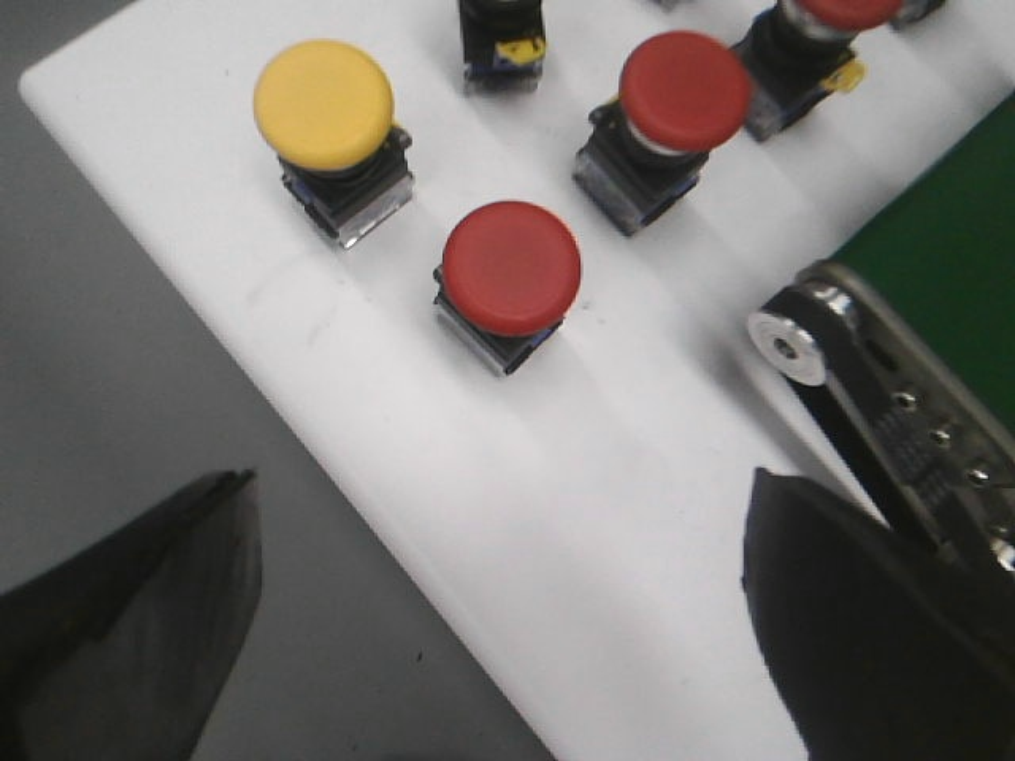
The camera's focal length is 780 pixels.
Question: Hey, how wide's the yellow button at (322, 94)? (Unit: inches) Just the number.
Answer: 1.5

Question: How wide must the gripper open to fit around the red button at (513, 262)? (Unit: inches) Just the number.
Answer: 1.5

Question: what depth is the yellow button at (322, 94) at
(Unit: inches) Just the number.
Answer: 8.4

